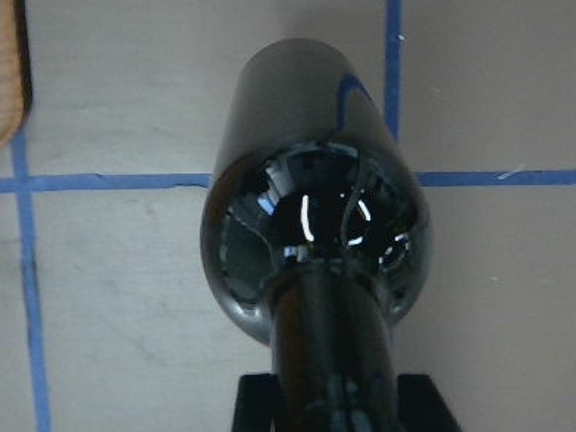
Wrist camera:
Question: Find a bottle and give the pixel. If something is missing from the image, reply "N/A".
Answer: (315, 200)

Question: Need depth of the surface at (216, 429) from the camera.
Answer: 19.8 in

Question: How far is the surface at (116, 271) from where the picture was taken?
Answer: 18.4 in

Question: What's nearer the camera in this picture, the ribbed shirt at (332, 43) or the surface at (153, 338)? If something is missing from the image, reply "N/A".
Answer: N/A

